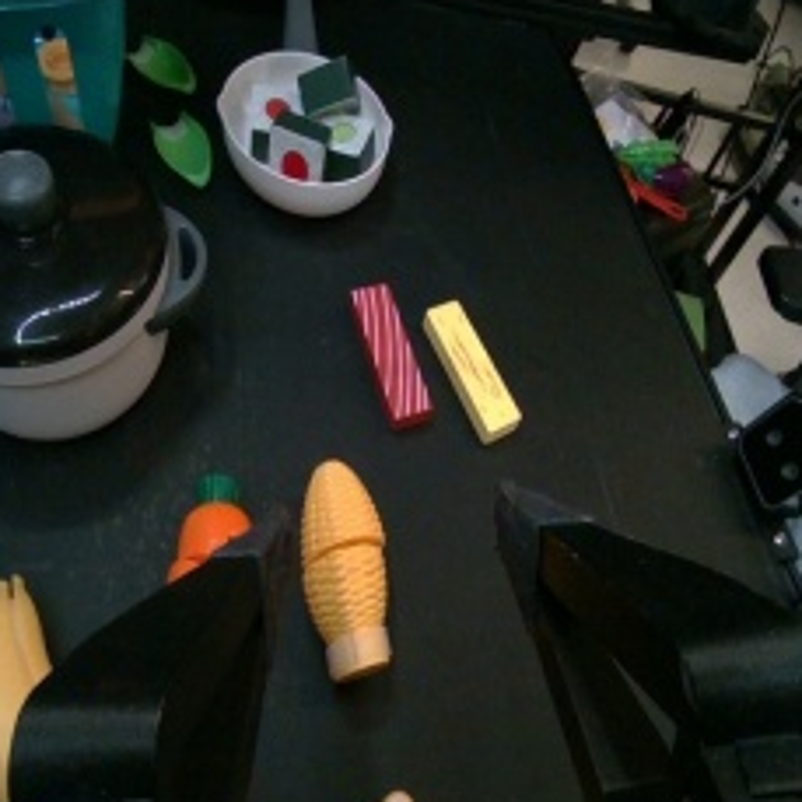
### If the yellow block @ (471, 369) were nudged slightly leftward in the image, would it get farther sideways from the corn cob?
no

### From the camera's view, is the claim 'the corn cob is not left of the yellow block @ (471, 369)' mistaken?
yes

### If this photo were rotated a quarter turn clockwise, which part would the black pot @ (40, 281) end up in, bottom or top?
top

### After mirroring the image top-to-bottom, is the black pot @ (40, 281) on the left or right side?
left

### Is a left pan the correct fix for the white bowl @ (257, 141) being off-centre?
yes

